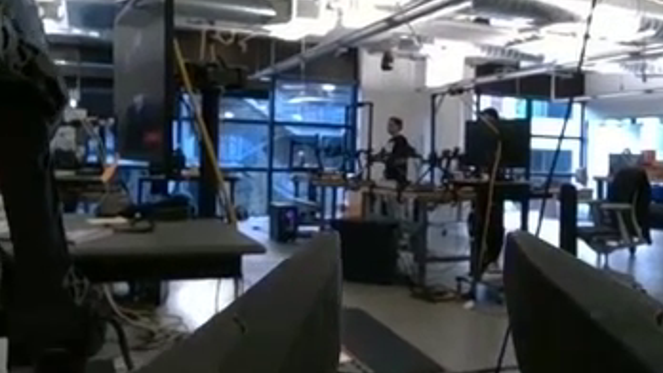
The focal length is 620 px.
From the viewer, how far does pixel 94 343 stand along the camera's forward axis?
28.76 inches

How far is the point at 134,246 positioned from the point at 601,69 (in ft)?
17.111

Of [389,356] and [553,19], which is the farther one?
[553,19]

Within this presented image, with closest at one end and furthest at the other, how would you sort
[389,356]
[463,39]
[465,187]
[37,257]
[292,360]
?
1. [292,360]
2. [37,257]
3. [389,356]
4. [465,187]
5. [463,39]

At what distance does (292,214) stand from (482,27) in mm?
2467

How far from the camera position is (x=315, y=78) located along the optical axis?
5783mm

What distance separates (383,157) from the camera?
17.891 feet

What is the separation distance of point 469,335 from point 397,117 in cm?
241.3

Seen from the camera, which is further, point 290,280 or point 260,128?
point 260,128

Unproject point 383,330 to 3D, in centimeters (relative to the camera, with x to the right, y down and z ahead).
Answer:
(33.4, 89.9, 393.0)

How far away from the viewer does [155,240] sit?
119.1 centimetres

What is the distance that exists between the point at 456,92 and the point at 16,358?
5192mm

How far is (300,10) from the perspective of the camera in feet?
18.337

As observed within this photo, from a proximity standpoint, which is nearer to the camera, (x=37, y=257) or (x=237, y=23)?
(x=37, y=257)

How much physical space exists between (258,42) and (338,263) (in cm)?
603.6

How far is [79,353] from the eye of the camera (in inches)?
28.55

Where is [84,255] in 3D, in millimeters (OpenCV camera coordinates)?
(-410, 115, 1069)

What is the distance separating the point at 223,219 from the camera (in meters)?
1.518

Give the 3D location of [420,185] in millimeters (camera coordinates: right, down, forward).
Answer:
(738, -10, 5104)

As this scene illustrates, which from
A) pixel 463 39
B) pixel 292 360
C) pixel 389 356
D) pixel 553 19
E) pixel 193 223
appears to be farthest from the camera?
pixel 463 39

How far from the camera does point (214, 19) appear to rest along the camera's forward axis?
18.391 ft

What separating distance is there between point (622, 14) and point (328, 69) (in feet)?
8.672

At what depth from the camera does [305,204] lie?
18.714ft
